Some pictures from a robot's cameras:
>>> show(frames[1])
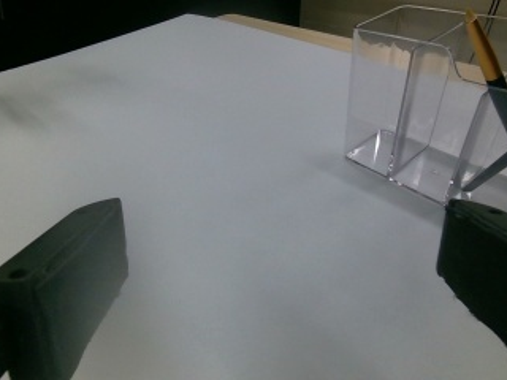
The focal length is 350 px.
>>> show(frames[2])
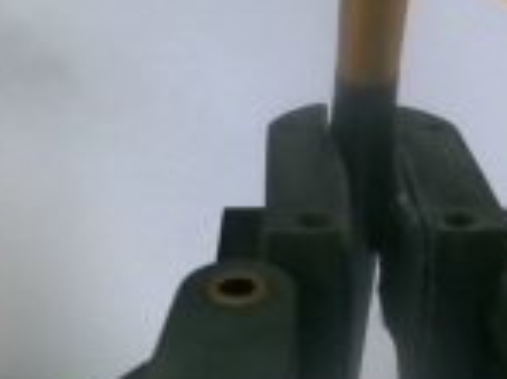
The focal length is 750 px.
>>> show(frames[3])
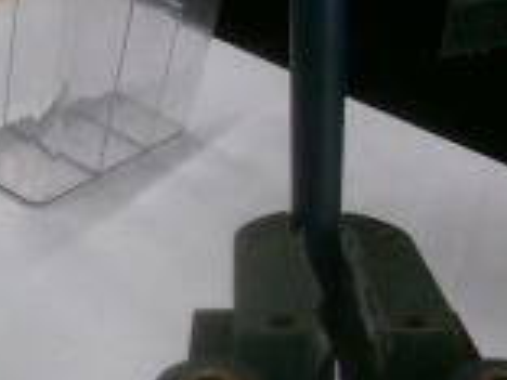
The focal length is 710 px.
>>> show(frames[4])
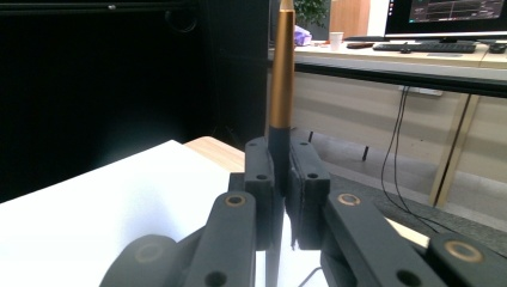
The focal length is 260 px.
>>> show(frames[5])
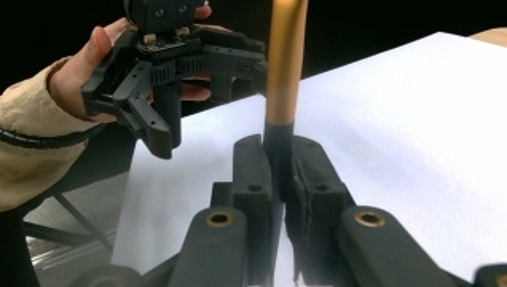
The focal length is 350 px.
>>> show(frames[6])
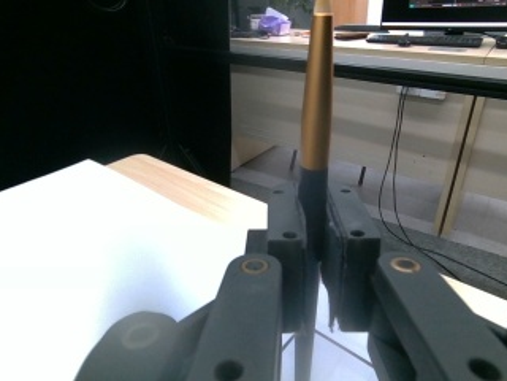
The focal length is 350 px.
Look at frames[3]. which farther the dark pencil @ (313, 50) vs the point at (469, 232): The point at (469, 232)
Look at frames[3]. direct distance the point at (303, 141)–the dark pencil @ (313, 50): 0.01 metres
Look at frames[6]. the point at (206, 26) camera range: 1.27 metres
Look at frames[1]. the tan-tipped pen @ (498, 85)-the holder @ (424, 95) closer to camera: The tan-tipped pen
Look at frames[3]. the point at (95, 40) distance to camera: 0.28 metres
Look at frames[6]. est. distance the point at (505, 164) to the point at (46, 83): 1.64 metres
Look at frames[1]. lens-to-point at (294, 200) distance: 0.24 metres
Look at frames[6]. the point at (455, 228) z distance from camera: 1.45 metres
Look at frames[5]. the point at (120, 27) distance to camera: 0.27 metres
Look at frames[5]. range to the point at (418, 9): 1.31 metres
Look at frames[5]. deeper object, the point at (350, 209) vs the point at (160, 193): The point at (160, 193)
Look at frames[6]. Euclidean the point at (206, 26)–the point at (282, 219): 1.35 metres
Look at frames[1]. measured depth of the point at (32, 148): 0.34 metres
